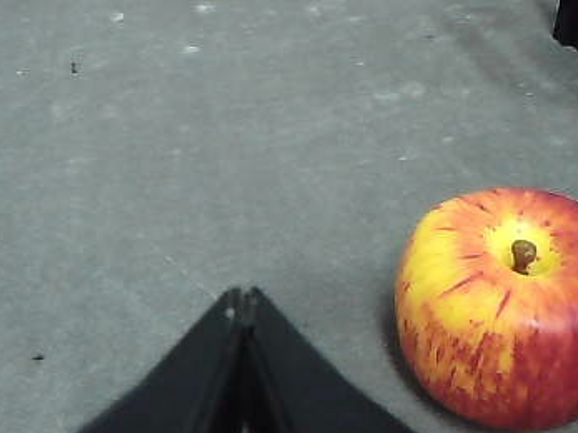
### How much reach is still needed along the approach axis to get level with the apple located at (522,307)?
79 millimeters from the fingertips.

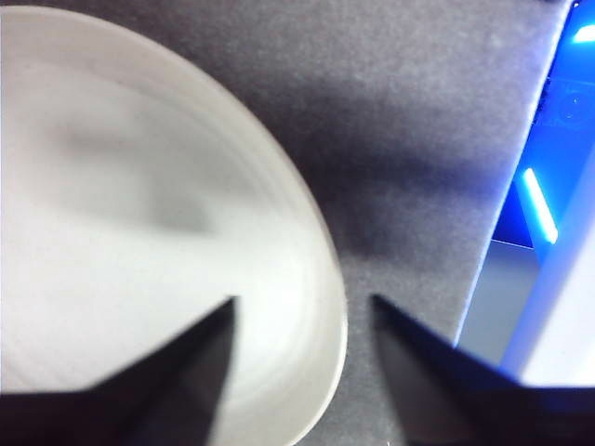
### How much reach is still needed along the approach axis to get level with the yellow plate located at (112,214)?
57 millimeters from the fingertips.

